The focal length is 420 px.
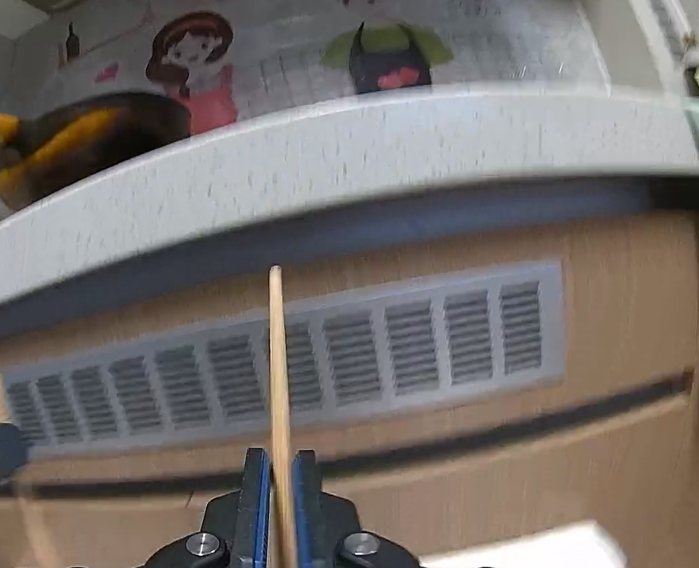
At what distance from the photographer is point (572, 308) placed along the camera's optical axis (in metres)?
0.258

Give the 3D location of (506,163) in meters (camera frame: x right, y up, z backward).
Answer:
(0.090, 0.070, -0.221)

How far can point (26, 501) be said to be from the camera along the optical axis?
0.867ft

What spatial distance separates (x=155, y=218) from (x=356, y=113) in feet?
0.412

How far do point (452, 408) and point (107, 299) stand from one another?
24.1 centimetres

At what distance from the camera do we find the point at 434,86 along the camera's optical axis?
77.8 centimetres

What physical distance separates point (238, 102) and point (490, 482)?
30.66 inches

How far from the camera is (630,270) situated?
10.08 inches

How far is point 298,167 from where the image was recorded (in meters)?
0.217

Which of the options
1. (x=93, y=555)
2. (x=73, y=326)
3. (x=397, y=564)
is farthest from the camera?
(x=93, y=555)

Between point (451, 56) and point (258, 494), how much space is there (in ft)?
2.945

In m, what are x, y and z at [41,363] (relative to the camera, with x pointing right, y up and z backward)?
(-0.228, -0.052, -0.247)

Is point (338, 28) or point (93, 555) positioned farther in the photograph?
point (338, 28)

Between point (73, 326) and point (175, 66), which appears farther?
point (175, 66)

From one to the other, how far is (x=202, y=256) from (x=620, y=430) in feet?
1.107

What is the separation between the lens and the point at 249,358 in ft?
0.831

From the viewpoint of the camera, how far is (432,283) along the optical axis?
0.252m

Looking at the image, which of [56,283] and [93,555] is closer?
[56,283]

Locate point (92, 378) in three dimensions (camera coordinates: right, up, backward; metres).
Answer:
(-0.181, -0.062, -0.250)

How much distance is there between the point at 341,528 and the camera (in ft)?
0.267

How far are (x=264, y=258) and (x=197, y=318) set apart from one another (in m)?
0.057

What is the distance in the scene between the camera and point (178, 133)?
52.2 centimetres

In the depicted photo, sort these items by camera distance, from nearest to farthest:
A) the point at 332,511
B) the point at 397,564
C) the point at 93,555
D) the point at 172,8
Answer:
the point at 397,564
the point at 332,511
the point at 93,555
the point at 172,8
